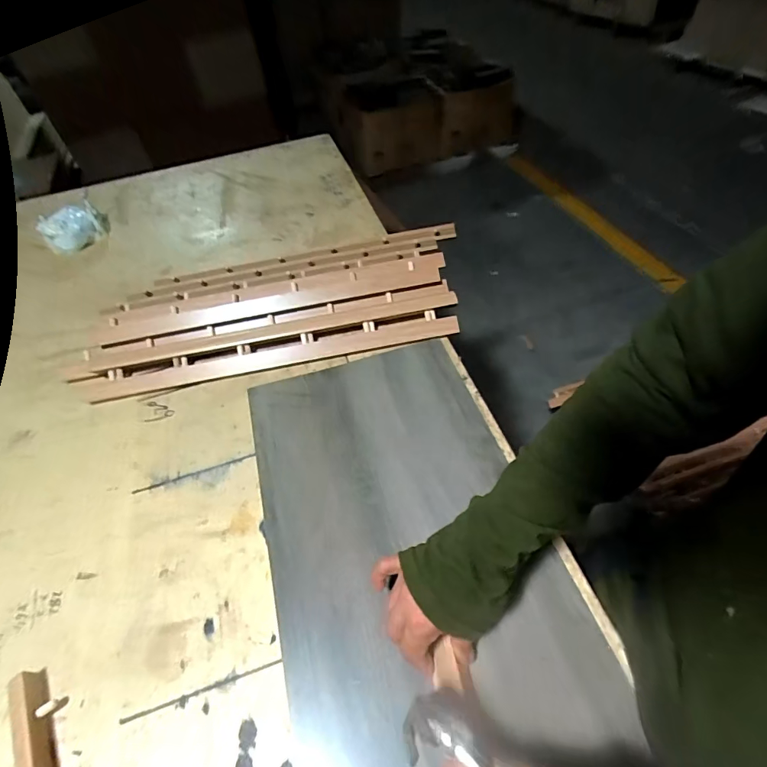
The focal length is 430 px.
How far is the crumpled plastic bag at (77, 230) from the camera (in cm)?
89.7
